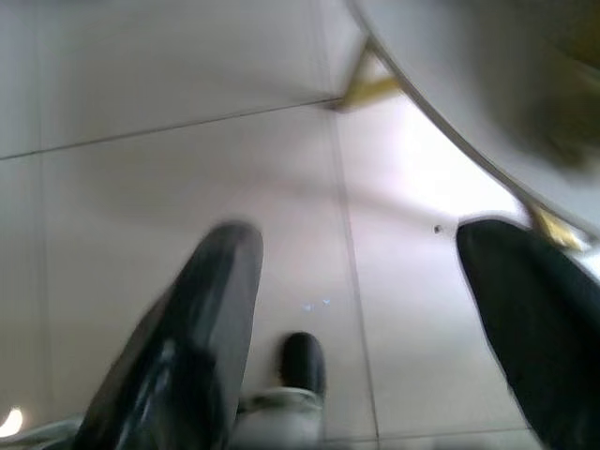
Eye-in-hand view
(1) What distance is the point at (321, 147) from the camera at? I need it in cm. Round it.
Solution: The camera is 65 centimeters from the point at (321, 147).
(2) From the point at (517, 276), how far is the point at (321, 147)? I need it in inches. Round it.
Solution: About 23 inches, straight-line.
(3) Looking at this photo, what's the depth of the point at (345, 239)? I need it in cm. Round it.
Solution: 64 centimeters from the camera.
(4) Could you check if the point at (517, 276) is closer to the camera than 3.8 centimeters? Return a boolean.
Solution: False
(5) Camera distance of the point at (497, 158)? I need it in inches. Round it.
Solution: That's 6 inches.
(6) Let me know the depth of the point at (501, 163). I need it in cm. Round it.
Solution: 15 centimeters.
